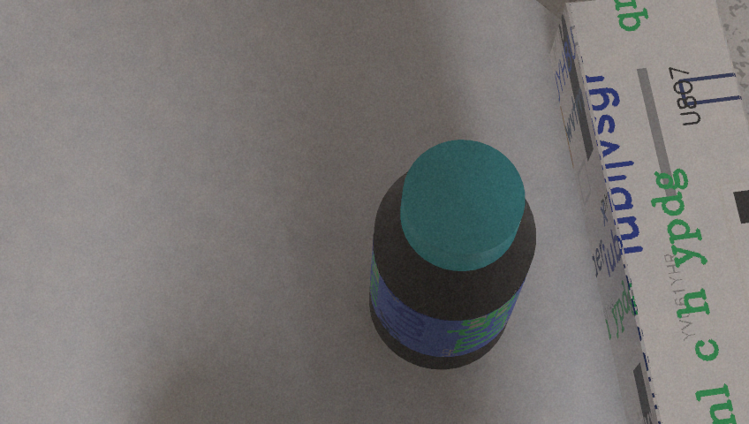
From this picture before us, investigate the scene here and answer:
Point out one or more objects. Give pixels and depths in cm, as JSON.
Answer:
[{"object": "bottle", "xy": [450, 254], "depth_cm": 34.3}]

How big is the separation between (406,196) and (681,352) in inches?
3.75

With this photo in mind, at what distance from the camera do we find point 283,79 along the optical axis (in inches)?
17.83

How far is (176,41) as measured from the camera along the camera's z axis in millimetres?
457

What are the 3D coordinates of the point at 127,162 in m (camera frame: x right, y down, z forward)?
(-0.077, -0.015, 0.442)

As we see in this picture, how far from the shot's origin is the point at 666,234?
1.307ft

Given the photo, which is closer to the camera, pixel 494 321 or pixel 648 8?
pixel 494 321

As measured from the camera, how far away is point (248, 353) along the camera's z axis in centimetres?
42.1

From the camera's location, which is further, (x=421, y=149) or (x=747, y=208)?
(x=421, y=149)

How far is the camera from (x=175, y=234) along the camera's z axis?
43.4 cm

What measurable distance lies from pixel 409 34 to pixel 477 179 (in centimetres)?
12.3

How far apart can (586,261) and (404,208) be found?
10.6 centimetres

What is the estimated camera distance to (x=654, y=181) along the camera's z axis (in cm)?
40.4

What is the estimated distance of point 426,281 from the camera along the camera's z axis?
0.36 meters

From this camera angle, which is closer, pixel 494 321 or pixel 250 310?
pixel 494 321

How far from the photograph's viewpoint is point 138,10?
1.510 feet

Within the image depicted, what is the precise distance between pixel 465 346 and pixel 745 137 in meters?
0.10

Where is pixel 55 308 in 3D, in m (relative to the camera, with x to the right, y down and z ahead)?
(-0.095, 0.029, 0.424)
